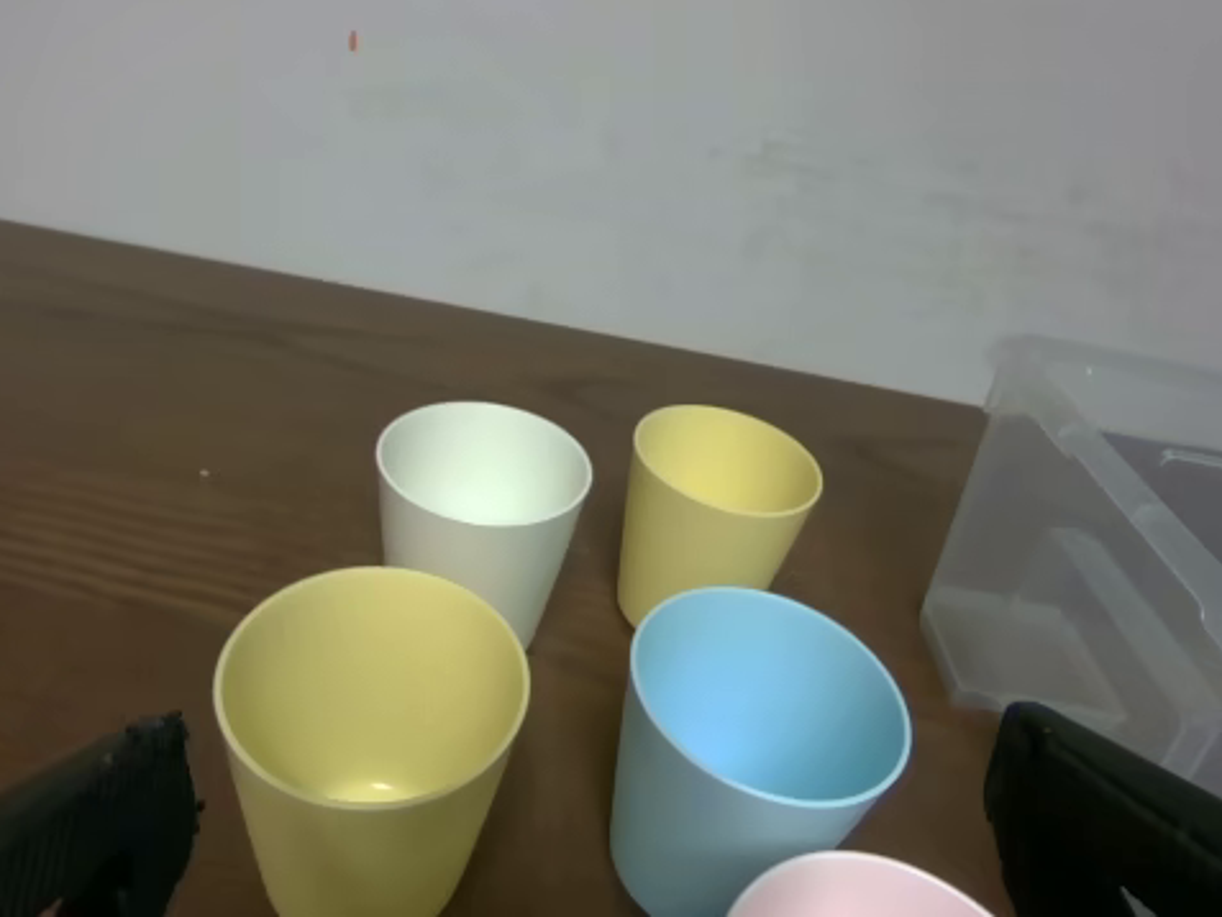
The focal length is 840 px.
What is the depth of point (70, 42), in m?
0.531
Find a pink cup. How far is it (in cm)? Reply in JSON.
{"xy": [867, 874], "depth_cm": 20.3}
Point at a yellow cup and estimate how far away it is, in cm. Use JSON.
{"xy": [726, 472], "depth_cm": 35.7}
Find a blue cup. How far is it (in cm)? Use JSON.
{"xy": [764, 726], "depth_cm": 27.2}
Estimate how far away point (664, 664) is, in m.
0.258
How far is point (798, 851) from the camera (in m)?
0.210
